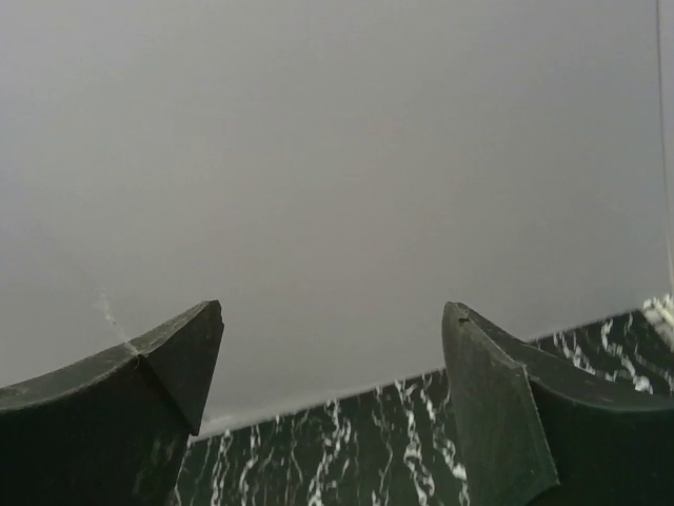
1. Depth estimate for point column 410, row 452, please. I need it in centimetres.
65.6 centimetres from the camera.
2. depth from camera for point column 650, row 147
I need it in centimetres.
I'd estimate 53.6 centimetres.
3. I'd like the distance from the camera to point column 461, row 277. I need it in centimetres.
Close to 65.5 centimetres.
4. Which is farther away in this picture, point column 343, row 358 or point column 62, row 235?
The more distant is point column 343, row 358.
